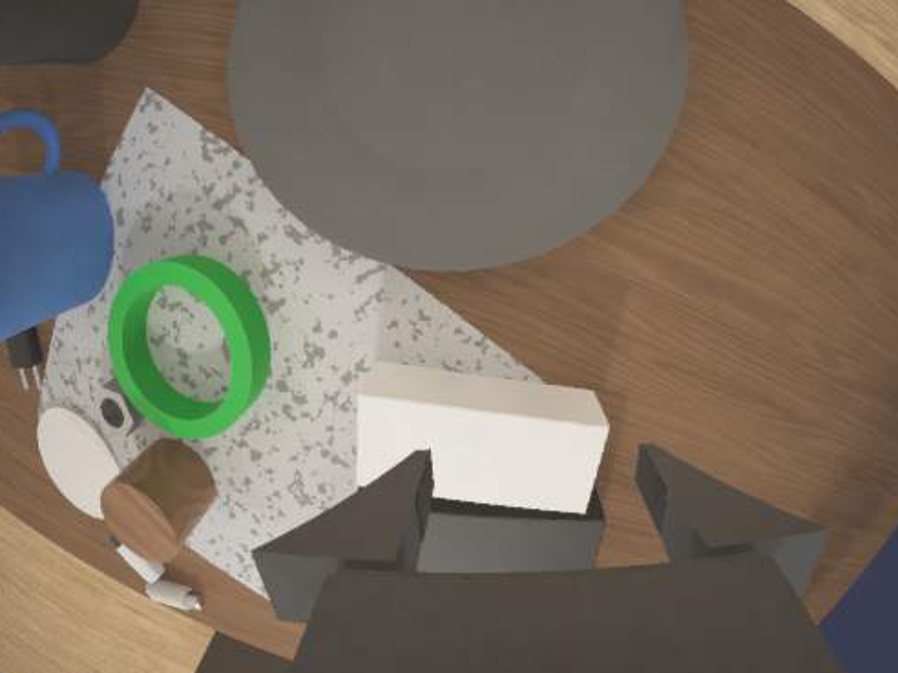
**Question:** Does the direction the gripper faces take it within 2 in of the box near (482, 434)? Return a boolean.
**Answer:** True

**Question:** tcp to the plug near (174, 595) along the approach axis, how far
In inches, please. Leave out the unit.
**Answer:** 3.8

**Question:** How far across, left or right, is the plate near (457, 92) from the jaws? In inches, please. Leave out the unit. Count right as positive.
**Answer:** -1.2

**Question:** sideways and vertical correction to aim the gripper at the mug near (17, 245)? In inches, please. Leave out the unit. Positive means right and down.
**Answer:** -9.2, -3.2

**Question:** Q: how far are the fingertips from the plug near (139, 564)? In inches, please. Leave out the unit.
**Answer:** 13.7

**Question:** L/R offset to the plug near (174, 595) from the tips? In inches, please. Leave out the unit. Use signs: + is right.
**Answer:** -10.4

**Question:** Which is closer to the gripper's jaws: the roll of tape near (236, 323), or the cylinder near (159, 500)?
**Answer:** roll of tape

